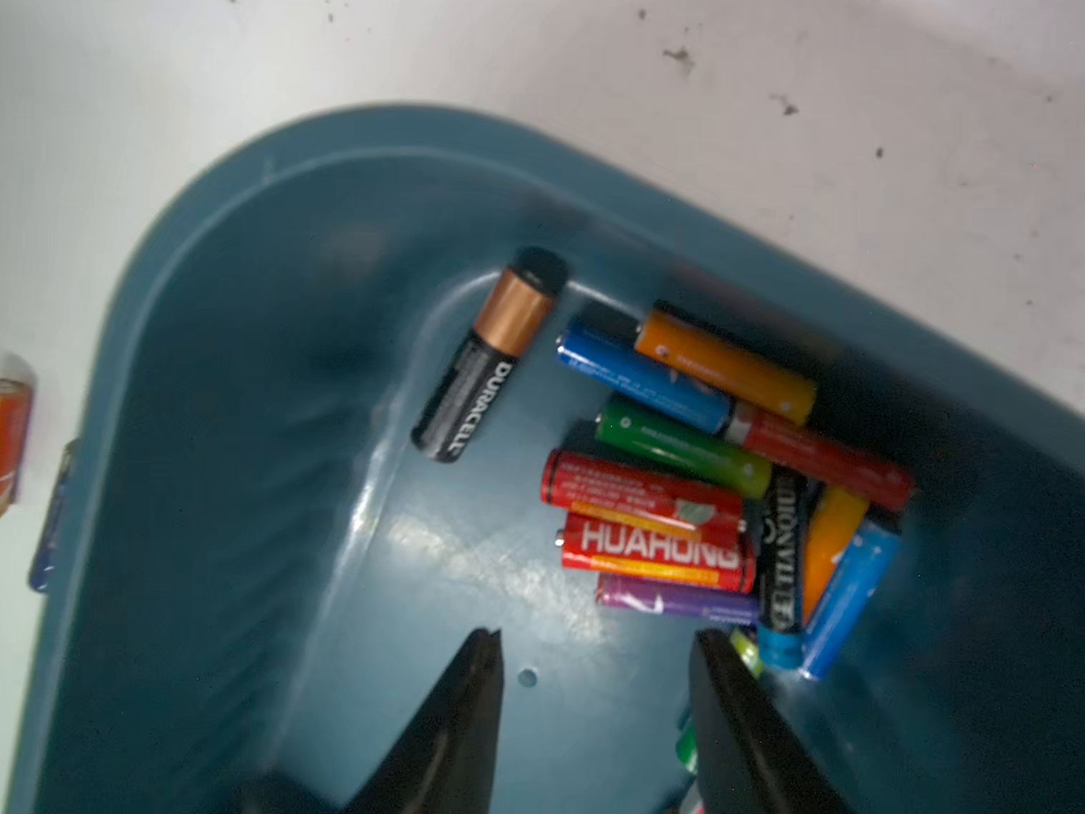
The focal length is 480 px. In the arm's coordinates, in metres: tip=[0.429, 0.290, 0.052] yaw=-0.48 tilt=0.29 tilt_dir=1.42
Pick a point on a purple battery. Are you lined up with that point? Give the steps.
Purple battery: at (623, 592)
Going straight down, the gripper lands at: (595, 582)
Gap right in the picture ≈ 0.007 m
Gap up in the picture ≈ -0.004 m
Picture right, in the arm's axes = (cos(yaw), sin(yaw)) = (cos(-0.48), sin(-0.48)) = (0.887, -0.462)
Picture up, in the arm's axes = (-sin(yaw), cos(yaw)) = (0.462, 0.887)
Move = gap right * picture right + gap up * picture up = 0.007 * (0.887, -0.462) + (-0.004) * (0.462, 0.887) = (0.004, -0.007) m
Goal = tip + move = (0.429, 0.290) + (0.004, -0.007) = (0.433, 0.283) m
Length of the move = sqrt(0.004^2 + (-0.007)^2) = 0.008 m
Lined up (within 0.02 m)? 0.008 < 0.02, so yes
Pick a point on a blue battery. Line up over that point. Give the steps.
Blue battery: at (652, 383)
Going straight down, the gripper lands at: (595, 582)
Gap right in the picture ≈ 0.012 m
Gap up in the picture ≈ 0.046 m
Picture right, in the arm's axes = (cos(yaw), sin(yaw)) = (cos(-0.48), sin(-0.48)) = (0.887, -0.462)
Picture up, in the arm's axes = (-sin(yaw), cos(yaw)) = (0.462, 0.887)
Move = gap right * picture right + gap up * picture up = 0.012 * (0.887, -0.462) + 0.046 * (0.462, 0.887) = (0.032, 0.035) m
Goal = tip + move = (0.429, 0.290) + (0.032, 0.035) = (0.461, 0.325) m
Length of the move = sqrt(0.032^2 + 0.035^2) = 0.047 m
Lined up before moving (within 0.02 m)? 0.047 >= 0.02, so no
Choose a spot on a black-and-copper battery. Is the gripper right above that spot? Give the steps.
Black-and-copper battery: at (519, 303)
Going straight down, the gripper lands at: (595, 582)
Gap right in the picture ≈ -0.018 m
Gap up in the picture ≈ 0.064 m
Picture right, in the arm's axes = (cos(yaw), sin(yaw)) = (cos(-0.48), sin(-0.48)) = (0.887, -0.462)
Picture up, in the arm's axes = (-sin(yaw), cos(yaw)) = (0.462, 0.887)
Move = gap right * picture right + gap up * picture up = -0.018 * (0.887, -0.462) + 0.064 * (0.462, 0.887) = (0.014, 0.065) m
Goal = tip + move = (0.429, 0.290) + (0.014, 0.065) = (0.443, 0.355) m
Length of the move = sqrt(0.014^2 + 0.065^2) = 0.066 m
Lined up (within 0.02 m)? 0.066 >= 0.02, so no
